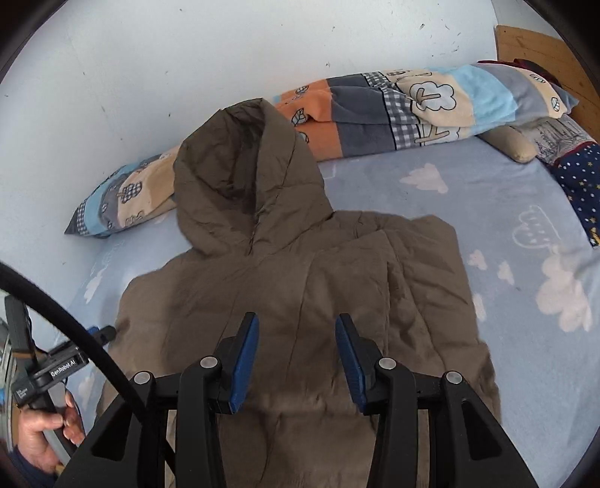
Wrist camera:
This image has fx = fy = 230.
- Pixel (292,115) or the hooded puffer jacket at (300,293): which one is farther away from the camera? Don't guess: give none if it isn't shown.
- pixel (292,115)
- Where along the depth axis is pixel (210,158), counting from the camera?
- 39.4 cm
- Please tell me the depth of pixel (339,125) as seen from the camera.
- 43.0 cm
